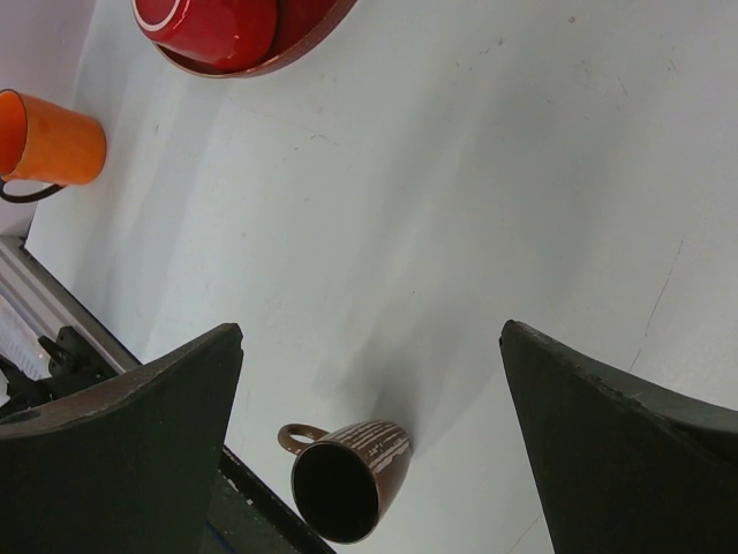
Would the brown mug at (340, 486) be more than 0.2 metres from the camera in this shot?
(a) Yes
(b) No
a
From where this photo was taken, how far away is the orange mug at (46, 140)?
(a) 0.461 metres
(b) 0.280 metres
a
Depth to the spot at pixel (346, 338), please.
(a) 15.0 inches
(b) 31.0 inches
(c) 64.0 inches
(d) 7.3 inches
a
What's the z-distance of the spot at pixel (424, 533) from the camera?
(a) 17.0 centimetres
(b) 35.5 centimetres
b
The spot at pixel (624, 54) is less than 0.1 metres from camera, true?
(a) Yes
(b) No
b
